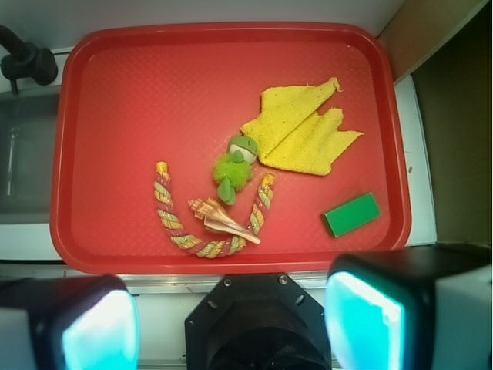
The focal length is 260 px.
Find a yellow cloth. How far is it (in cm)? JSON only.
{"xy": [300, 131], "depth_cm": 29.8}
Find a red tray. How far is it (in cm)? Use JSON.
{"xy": [116, 77], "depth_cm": 30.1}
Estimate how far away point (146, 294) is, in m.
0.277
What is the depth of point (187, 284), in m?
0.276
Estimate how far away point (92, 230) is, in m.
0.281
